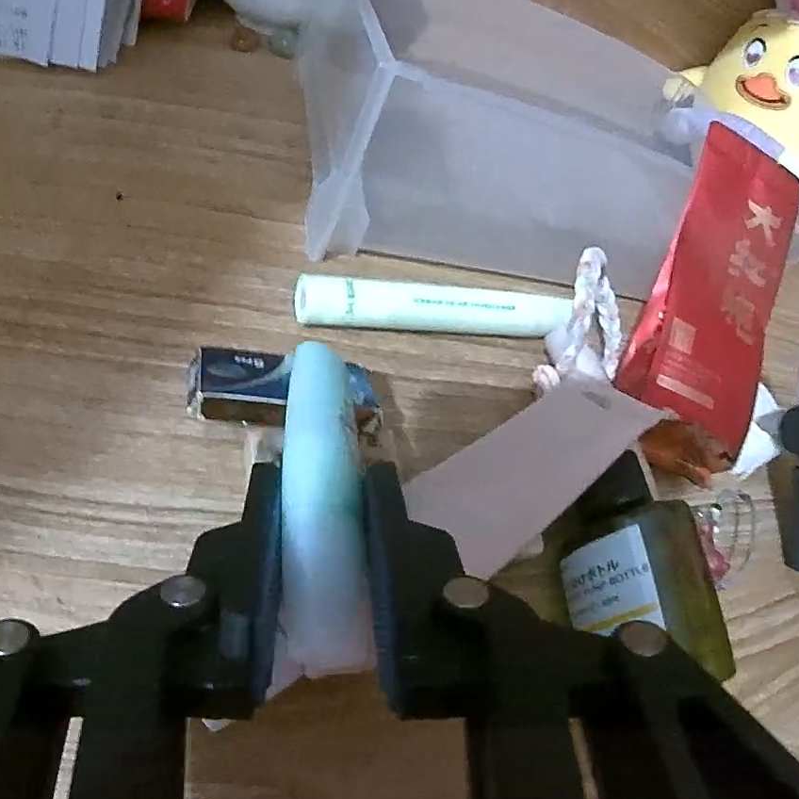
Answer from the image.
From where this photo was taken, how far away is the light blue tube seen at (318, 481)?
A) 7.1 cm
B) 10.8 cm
B
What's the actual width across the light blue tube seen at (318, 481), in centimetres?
1.5 cm.
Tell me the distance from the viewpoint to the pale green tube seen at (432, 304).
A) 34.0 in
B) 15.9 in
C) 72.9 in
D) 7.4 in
D
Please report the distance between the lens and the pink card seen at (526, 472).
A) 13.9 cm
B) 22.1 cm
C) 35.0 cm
A
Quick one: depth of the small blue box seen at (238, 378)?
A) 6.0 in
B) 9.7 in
A
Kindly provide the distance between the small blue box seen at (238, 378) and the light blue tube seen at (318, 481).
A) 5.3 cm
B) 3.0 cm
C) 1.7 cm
A
